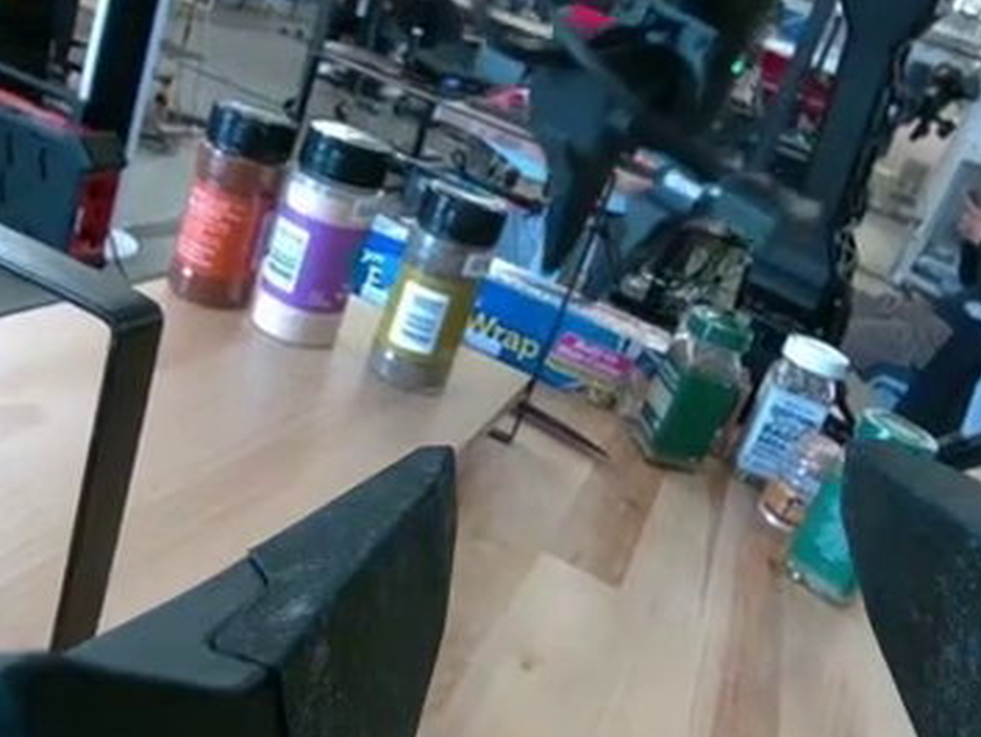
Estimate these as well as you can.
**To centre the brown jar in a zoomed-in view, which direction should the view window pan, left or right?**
left

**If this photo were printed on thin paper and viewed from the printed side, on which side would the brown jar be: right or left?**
left

